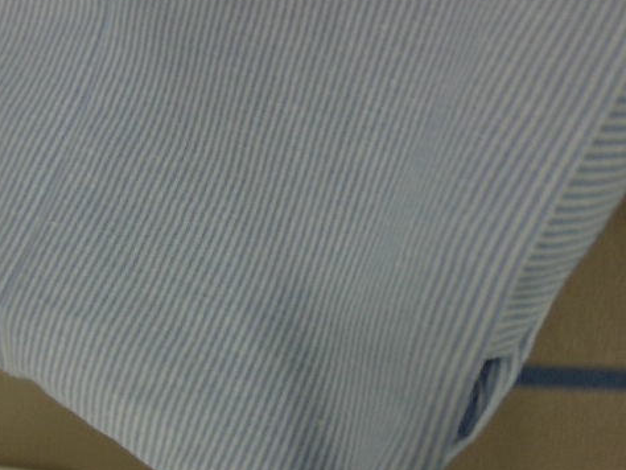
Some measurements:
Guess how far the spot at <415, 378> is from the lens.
155 mm

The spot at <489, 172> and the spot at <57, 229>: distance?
123 mm

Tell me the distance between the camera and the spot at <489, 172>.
159 mm

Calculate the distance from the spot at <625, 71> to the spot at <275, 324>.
110 mm

